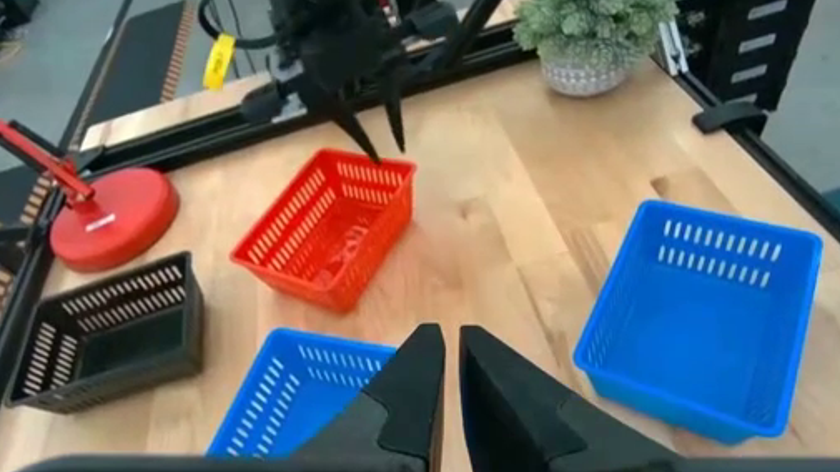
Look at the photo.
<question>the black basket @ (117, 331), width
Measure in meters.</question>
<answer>~0.157 meters</answer>
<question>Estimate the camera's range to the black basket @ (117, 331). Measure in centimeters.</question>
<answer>~51.4 centimeters</answer>
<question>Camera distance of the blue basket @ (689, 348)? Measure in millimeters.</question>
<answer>~374 millimeters</answer>
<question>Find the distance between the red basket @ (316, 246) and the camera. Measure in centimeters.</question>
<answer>~53.0 centimeters</answer>
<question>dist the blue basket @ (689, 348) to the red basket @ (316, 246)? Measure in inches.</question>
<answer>~13.1 inches</answer>
